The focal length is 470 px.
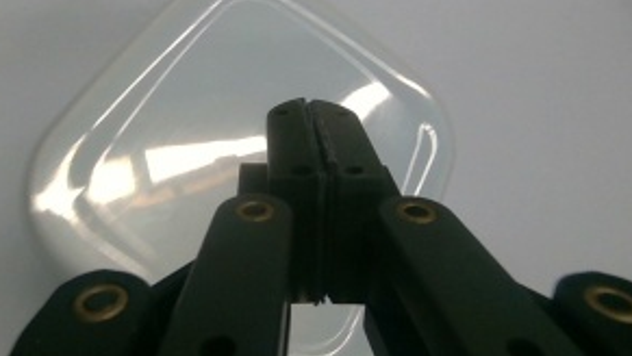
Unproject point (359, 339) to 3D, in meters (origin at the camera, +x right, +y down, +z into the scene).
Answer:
(0.018, 0.069, 0.206)

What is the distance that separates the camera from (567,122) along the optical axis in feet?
1.020

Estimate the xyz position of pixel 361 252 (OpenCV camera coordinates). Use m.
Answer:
(0.008, 0.013, 0.087)

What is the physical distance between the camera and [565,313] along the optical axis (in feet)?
0.215

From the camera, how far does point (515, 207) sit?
0.269 metres

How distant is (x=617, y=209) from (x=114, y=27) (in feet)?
1.003

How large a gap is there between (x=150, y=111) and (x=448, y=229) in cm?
15.5

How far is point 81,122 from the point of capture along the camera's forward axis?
18.2 centimetres

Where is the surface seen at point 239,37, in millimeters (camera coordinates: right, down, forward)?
(-38, -69, 226)

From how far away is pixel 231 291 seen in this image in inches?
2.40

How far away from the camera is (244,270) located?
6.5 cm

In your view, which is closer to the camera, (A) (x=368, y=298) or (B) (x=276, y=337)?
(B) (x=276, y=337)

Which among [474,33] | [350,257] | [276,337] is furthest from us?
[474,33]

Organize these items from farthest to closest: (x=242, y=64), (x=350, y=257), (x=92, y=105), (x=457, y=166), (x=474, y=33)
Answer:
(x=474, y=33) > (x=457, y=166) > (x=242, y=64) > (x=92, y=105) > (x=350, y=257)

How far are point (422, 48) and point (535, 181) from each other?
0.328 feet

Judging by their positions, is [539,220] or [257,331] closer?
[257,331]

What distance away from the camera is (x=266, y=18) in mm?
236

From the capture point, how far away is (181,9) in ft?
0.710

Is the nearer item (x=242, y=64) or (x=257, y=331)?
(x=257, y=331)

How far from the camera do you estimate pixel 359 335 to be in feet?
0.678

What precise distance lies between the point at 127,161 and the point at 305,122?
0.352ft

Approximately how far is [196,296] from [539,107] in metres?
0.295

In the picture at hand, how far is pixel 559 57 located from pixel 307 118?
280mm
